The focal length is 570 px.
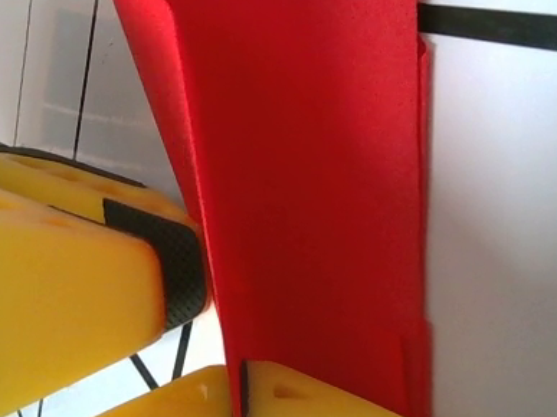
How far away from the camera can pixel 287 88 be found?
0.323ft

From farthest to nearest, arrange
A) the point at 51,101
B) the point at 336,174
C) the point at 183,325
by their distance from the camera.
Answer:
the point at 51,101, the point at 183,325, the point at 336,174

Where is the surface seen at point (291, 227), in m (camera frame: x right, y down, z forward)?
(0.002, 0.003, 0.099)

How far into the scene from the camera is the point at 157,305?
0.284 ft

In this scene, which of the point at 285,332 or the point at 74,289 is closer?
the point at 74,289

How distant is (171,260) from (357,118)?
4.1 centimetres

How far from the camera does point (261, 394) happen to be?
7.9cm

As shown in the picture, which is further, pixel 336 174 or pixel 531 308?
pixel 336 174

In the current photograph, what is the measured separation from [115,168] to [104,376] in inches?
2.60

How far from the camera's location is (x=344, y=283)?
9.1cm

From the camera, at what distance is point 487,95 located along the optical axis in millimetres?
75

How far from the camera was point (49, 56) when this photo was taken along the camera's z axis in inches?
9.34

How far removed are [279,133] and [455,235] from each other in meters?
0.036

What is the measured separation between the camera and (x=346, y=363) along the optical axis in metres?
0.091

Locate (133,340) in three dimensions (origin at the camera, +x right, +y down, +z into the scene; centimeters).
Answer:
(-2.2, 1.9, 8.3)

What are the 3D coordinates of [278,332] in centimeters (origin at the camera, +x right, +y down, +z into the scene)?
(0.0, 2.2, 10.1)

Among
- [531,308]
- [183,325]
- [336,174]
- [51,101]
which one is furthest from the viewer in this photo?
[51,101]

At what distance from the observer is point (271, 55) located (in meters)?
0.101

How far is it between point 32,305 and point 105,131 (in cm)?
11.5

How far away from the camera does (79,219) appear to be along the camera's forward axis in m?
0.087

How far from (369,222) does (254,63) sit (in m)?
0.038

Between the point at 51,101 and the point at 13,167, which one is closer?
the point at 13,167

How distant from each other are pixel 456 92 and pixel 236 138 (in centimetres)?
4.3
